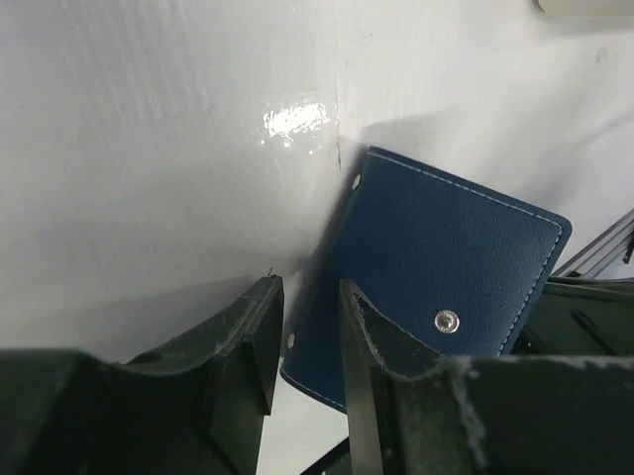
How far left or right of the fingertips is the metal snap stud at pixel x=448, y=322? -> 53mm to the right
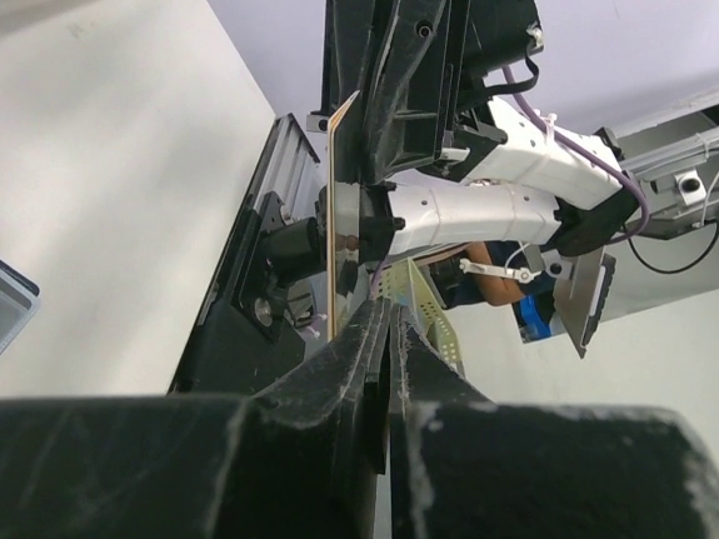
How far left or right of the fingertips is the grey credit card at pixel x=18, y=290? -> 190mm to the left
